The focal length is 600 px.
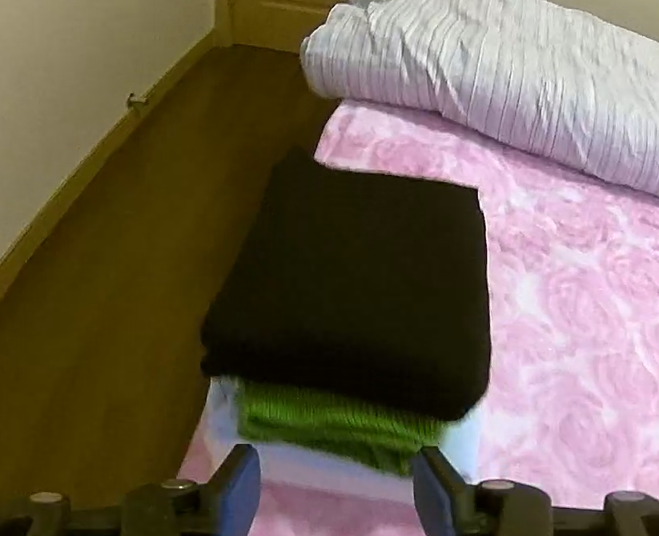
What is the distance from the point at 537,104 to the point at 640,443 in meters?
0.560

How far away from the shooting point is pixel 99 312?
136.1 cm

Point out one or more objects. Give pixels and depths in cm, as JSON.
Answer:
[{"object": "folded green knit", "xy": [333, 425], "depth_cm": 42.0}, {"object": "folded black garment", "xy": [357, 276], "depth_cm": 46.5}, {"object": "rolled striped duvet", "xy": [549, 68], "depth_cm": 93.4}]

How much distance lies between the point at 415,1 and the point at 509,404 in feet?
2.730

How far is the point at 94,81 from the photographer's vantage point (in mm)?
1609

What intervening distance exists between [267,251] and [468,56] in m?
0.627

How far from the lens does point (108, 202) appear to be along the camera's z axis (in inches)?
65.01

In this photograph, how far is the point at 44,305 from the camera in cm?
135.7

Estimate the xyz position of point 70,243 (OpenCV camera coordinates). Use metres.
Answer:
(-0.705, -0.074, 1.518)

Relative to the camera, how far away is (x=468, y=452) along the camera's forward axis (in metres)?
0.468

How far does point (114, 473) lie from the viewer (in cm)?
107.3

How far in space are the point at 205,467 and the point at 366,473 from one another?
0.479ft

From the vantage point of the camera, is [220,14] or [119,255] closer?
[119,255]

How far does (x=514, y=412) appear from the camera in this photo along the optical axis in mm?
595

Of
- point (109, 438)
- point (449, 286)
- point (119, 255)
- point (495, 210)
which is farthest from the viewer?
point (119, 255)

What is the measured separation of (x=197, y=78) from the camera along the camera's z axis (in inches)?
87.07

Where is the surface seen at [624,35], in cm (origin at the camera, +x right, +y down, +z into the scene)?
(66.5, -53.9, 116.0)

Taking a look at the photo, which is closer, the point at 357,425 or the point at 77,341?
the point at 357,425
